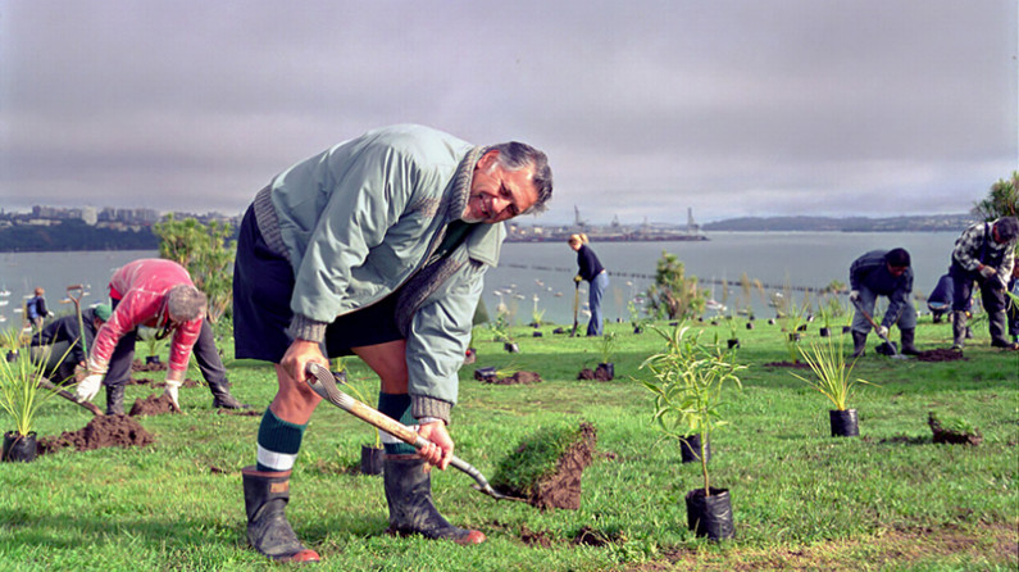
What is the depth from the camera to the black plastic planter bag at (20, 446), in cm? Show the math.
Opposite edges: (2, 446), (37, 446)
Real size across the view: about 22.3 cm
Size in the image = 37 - 2 = 35 px
Focal length: about 790 px
Depth = focal length * real size / size in the image = 790 * 22.3 / 35 = 503.3 cm
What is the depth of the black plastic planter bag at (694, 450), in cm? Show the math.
Opposite edges: (679, 448), (710, 448)
Real size across the view: about 19.4 cm
Size in the image = 710 - 679 = 31 px
Depth = focal length * real size / size in the image = 790 * 19.4 / 31 = 494.4 cm
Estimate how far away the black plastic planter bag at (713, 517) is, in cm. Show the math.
Opposite edges: (712, 487), (712, 540)
Real size across the view: about 22.7 cm
Size in the image = 540 - 487 = 53 px
Depth = focal length * real size / size in the image = 790 * 22.7 / 53 = 338.4 cm
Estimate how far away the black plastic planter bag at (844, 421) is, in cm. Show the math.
Opposite edges: (829, 422), (858, 422)
Real size across the view: about 20.0 cm
Size in the image = 858 - 829 = 29 px
Depth = focal length * real size / size in the image = 790 * 20.0 / 29 = 544.8 cm
